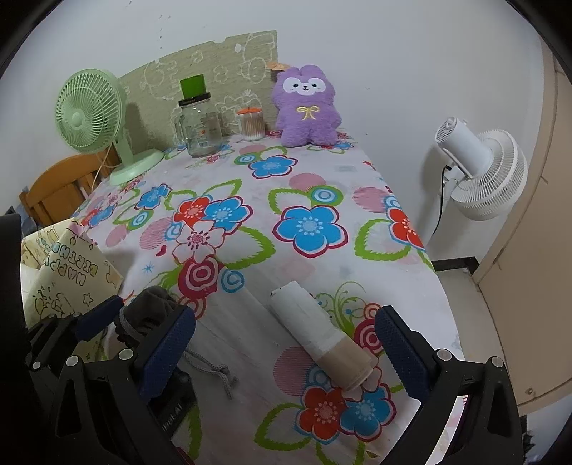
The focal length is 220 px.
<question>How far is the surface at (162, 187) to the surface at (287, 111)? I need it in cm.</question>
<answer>~29.0cm.</answer>
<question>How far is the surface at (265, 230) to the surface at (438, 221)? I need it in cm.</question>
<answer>~56.7cm.</answer>
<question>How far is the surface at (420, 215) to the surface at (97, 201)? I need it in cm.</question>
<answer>~102.3cm.</answer>
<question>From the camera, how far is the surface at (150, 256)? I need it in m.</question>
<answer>~0.232m.</answer>
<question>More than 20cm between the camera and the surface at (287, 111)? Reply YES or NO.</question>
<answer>YES.</answer>
